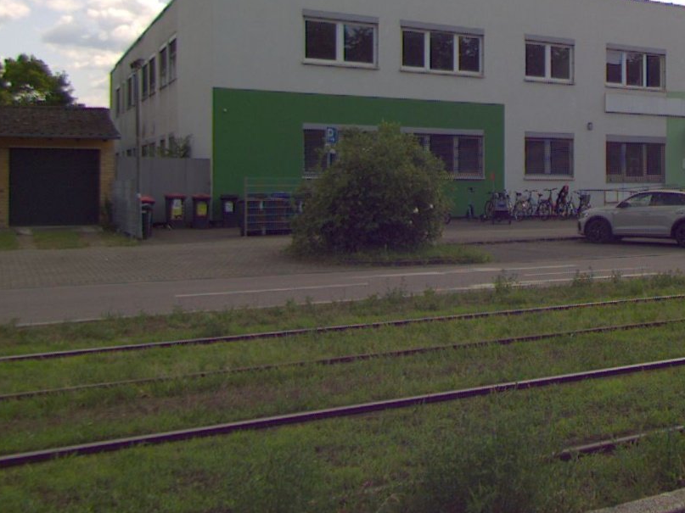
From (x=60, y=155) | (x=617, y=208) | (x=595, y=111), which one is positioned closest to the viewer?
(x=617, y=208)

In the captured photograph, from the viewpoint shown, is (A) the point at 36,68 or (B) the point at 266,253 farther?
(A) the point at 36,68

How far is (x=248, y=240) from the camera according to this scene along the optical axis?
22.0 metres

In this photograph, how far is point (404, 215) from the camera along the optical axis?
18.1 meters

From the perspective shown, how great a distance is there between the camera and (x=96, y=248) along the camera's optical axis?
20.5 metres

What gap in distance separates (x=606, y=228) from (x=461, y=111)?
33.3 ft

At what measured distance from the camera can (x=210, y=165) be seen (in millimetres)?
28677

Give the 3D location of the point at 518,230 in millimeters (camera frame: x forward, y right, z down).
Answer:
(23870, 5056, -678)

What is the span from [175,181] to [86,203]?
2.62 meters

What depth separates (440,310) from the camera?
29.9 ft

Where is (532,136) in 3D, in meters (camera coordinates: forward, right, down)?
(32.86, 7.59, -4.63)

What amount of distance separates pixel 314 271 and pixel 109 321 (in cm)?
639

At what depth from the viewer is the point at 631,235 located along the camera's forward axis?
921 inches

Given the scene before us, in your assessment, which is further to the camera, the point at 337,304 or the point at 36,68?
the point at 36,68

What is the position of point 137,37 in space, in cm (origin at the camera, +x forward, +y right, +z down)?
(4357, -987, -1044)

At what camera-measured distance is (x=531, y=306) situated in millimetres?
9379

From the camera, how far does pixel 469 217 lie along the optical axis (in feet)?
95.2

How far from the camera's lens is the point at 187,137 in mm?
31986

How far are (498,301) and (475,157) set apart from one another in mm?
22792

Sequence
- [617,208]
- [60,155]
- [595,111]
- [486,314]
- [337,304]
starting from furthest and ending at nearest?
[595,111]
[60,155]
[617,208]
[337,304]
[486,314]

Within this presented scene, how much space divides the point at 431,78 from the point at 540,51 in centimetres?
508

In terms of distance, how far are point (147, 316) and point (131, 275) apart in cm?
688

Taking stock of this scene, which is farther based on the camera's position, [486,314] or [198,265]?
[198,265]
